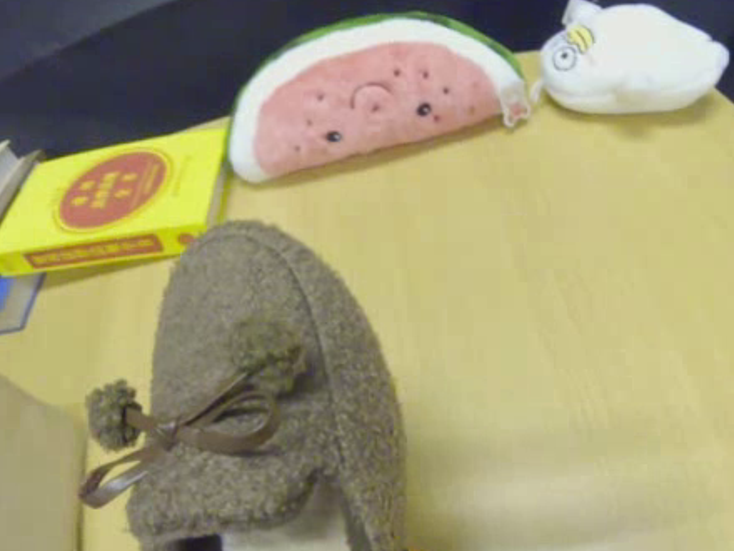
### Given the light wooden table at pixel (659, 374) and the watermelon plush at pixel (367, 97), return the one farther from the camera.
Depth comparison of the light wooden table at pixel (659, 374) and the watermelon plush at pixel (367, 97): the farther is the watermelon plush.

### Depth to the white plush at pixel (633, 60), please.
The distance from the camera to the white plush at pixel (633, 60) is 17.4 in.

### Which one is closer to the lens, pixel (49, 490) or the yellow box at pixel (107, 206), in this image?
Pixel (49, 490) and the yellow box at pixel (107, 206) differ in depth, and the closer of them is pixel (49, 490).

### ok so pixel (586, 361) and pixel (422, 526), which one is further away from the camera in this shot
Between pixel (422, 526) and pixel (586, 361), the one that lies farther from the camera is pixel (586, 361).

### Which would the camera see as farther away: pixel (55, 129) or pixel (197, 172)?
Looking at pixel (55, 129) and pixel (197, 172), the one further back is pixel (55, 129).

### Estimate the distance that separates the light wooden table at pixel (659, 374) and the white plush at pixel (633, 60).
A string stretched from the light wooden table at pixel (659, 374) to the white plush at pixel (633, 60) would measure 13.9 in.

